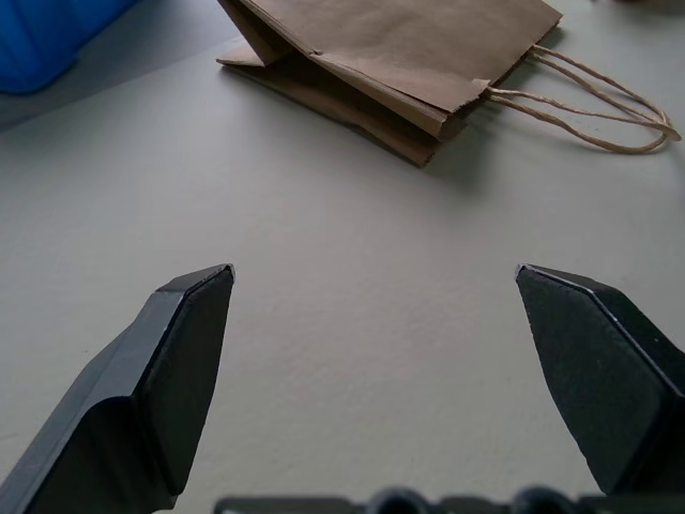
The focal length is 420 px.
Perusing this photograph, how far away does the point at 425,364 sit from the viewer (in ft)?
0.489

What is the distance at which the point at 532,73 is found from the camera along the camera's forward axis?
0.258 metres

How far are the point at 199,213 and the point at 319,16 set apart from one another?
137 millimetres

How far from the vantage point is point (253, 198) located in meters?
0.193

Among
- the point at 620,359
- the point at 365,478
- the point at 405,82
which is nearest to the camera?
the point at 620,359

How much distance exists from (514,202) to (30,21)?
27.4cm

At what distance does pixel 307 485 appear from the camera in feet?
0.409

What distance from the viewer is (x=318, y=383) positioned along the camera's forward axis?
144mm

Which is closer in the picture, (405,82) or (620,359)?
(620,359)

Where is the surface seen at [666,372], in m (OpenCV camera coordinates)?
(0.047, 0.016, 0.061)

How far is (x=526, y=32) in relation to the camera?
27.1cm

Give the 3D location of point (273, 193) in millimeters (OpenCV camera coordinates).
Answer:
(-32, -30, 195)

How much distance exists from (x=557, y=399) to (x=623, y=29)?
1.016 ft

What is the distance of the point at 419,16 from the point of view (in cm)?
26.2

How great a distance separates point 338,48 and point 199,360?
20.0 centimetres

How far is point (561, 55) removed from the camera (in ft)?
0.856

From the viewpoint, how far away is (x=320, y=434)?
0.134 meters

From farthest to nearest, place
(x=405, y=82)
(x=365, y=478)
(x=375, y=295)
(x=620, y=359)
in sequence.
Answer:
(x=405, y=82)
(x=375, y=295)
(x=365, y=478)
(x=620, y=359)

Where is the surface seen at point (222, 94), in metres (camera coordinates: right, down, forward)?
(-0.069, -0.095, 0.244)

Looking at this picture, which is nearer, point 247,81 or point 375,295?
point 375,295

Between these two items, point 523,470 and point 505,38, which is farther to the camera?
point 505,38

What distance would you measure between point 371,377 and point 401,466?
29 mm

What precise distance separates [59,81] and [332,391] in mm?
255
